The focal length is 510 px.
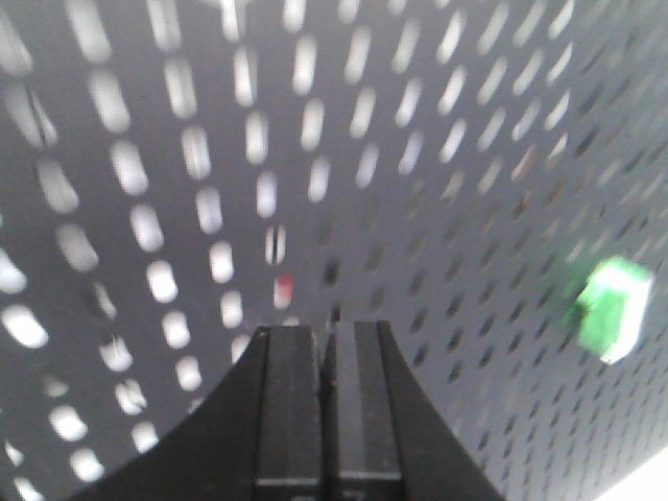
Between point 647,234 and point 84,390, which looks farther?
point 647,234

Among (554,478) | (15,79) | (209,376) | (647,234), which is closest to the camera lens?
(15,79)

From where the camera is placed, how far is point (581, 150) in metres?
0.19

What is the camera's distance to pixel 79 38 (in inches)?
4.28

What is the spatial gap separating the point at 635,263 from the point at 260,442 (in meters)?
0.22

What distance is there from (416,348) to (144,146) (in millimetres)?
118

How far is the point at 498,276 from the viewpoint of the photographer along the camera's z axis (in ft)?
0.63

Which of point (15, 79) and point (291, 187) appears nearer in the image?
point (15, 79)

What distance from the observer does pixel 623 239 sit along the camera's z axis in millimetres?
224

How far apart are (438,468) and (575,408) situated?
0.23 metres

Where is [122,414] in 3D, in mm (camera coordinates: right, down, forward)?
(-55, 51, 143)

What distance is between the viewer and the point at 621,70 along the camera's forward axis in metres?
0.19

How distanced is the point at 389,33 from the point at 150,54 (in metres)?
0.06

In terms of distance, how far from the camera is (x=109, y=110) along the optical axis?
0.379 feet

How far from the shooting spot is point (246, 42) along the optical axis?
12.4cm

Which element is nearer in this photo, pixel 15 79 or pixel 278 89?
pixel 15 79

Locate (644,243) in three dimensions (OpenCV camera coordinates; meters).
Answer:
(0.146, 0.007, 0.233)

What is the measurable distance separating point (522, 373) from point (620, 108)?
115mm

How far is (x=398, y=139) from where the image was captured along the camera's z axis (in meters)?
0.15

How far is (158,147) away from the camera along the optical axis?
12.3cm

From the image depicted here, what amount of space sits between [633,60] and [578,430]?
0.614 ft

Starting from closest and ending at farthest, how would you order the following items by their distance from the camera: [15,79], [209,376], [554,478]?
[15,79], [209,376], [554,478]

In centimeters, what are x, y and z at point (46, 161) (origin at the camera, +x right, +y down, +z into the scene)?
(-6.0, -1.5, 11.3)
